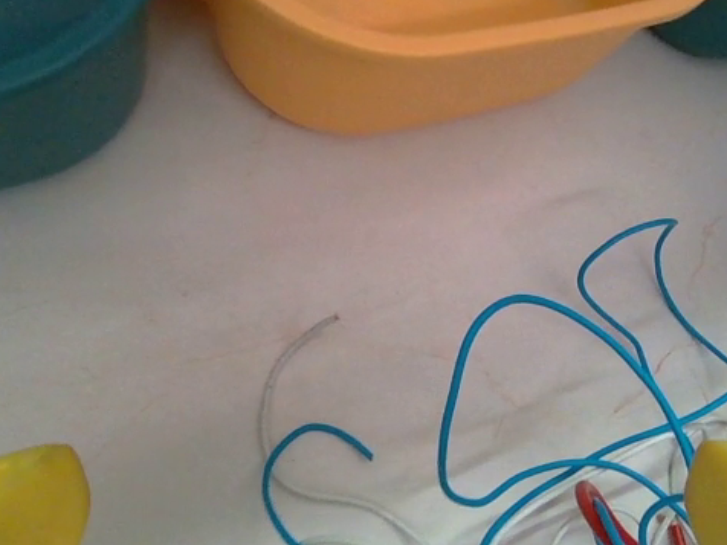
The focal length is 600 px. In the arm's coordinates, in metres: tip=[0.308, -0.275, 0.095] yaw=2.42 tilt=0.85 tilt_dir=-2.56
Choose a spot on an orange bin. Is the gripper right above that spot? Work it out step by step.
Orange bin: at (390, 86)
Spot straight below the gripper: (306, 476)
Error right in the picture ≈ 0.012 m
Error up in the picture ≈ 0.096 m
Picture right, in the arm's axes = (cos(yaw), sin(yaw)) = (cos(2.42), sin(2.42)) = (-0.751, 0.661)
Picture up, in the arm's axes = (-sin(yaw), cos(yaw)) = (-0.661, -0.751)
Move = error right × picture right + error up × picture up = 0.012 × (-0.751, 0.661) + 0.096 × (-0.661, -0.751) = (-0.072, -0.064) m
Target = tip + move = (0.308, -0.275) + (-0.072, -0.064) = (0.236, -0.339) m
Length of the move = √((-0.072)² + (-0.064)²) = 0.096 m
Lined up (within 0.02 m)? 0.096 ≥ 0.02, so no
